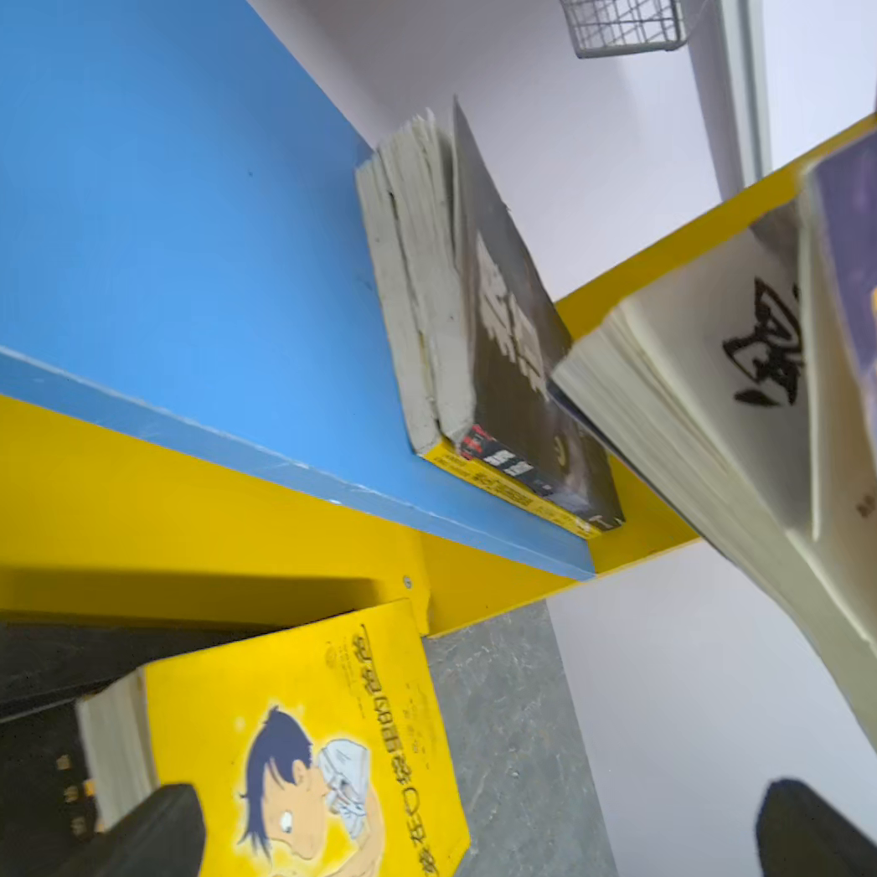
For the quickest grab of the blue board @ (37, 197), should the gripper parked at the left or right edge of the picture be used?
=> left
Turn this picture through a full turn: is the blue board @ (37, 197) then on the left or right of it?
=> left
